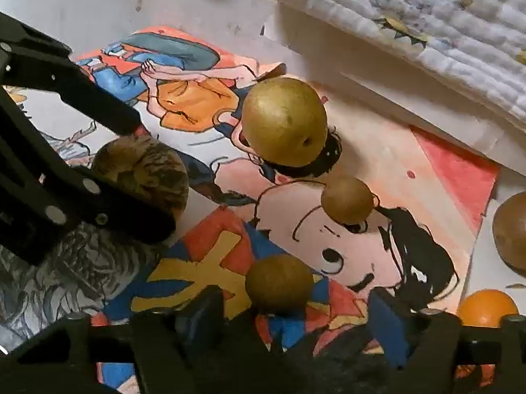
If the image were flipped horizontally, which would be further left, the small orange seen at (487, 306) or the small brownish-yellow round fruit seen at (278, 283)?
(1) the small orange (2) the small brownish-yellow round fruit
1
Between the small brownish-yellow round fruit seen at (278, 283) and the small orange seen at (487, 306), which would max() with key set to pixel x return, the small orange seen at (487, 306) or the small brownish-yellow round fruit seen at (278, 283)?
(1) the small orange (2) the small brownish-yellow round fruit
1
